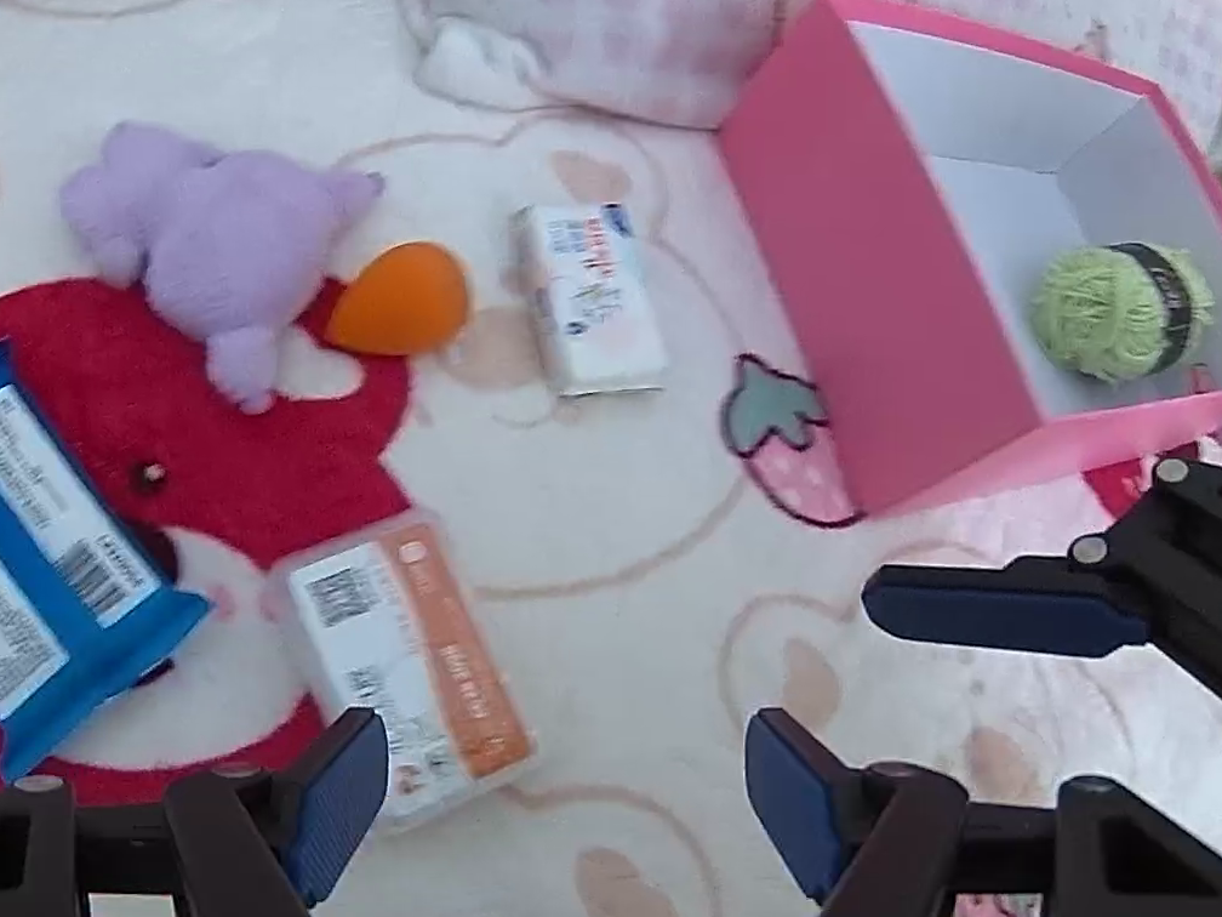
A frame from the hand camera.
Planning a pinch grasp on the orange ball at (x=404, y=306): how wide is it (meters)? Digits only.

0.05

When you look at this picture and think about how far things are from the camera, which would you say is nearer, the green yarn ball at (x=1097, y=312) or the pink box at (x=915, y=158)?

pink box

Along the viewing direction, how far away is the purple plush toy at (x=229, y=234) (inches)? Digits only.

11

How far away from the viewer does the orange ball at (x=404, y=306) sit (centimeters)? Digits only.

31

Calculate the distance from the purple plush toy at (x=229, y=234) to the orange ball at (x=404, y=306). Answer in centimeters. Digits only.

7

